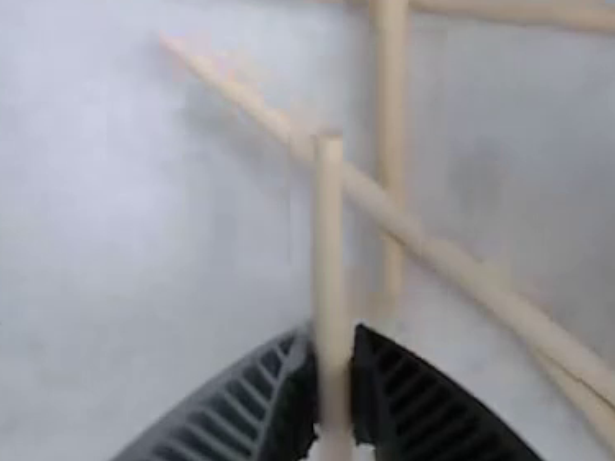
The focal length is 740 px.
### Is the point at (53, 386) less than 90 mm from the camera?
No

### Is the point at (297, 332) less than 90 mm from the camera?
No

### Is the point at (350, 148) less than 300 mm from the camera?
Yes

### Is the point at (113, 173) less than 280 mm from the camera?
Yes

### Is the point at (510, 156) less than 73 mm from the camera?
No

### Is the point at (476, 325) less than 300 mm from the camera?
Yes

